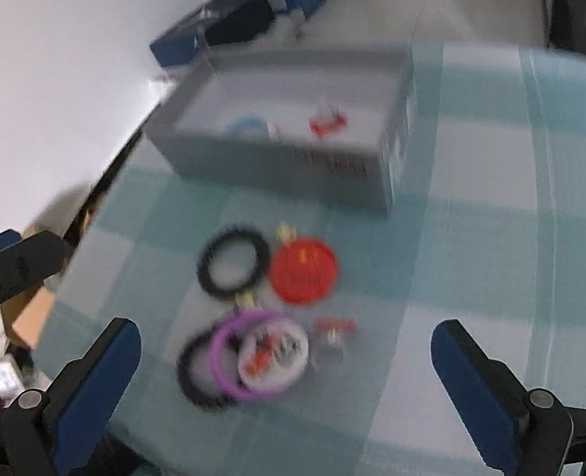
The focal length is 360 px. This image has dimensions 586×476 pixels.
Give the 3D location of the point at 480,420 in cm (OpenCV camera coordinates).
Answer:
(4.8, 4.7, 7.3)

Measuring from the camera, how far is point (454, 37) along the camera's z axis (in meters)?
0.93

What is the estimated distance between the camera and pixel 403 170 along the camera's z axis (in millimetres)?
230

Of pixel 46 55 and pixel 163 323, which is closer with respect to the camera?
pixel 163 323

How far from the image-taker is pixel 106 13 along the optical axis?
0.80 metres

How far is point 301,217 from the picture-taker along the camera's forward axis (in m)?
0.24

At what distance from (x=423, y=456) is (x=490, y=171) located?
0.578 ft

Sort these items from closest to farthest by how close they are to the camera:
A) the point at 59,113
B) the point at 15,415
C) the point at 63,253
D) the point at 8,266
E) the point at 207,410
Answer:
1. the point at 15,415
2. the point at 8,266
3. the point at 63,253
4. the point at 207,410
5. the point at 59,113

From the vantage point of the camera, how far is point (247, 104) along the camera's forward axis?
0.31 m

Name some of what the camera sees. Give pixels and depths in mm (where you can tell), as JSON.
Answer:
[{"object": "purple ring-shaped bracelet", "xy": [226, 362]}, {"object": "grey open box", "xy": [284, 159], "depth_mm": 205}, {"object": "blue-and-white checked cloth", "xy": [480, 257], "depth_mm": 185}]

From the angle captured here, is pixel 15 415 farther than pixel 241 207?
No

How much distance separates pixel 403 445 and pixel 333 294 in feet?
0.31

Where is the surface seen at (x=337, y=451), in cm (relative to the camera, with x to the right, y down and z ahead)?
(2.3, 11.0, 16.0)

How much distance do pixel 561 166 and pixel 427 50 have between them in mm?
167

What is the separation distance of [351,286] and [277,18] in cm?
115.5

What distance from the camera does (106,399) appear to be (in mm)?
81

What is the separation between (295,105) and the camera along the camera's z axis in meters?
0.29

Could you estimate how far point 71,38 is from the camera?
0.74 metres
